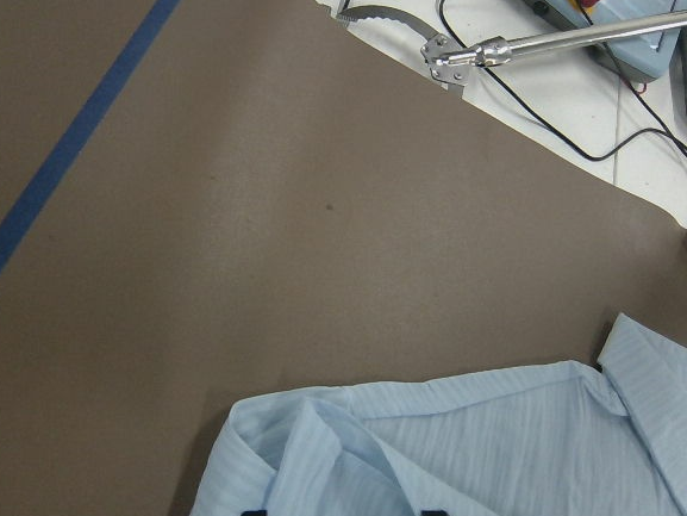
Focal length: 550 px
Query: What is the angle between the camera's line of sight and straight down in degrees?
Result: 32°
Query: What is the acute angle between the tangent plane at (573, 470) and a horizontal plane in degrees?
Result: 2°
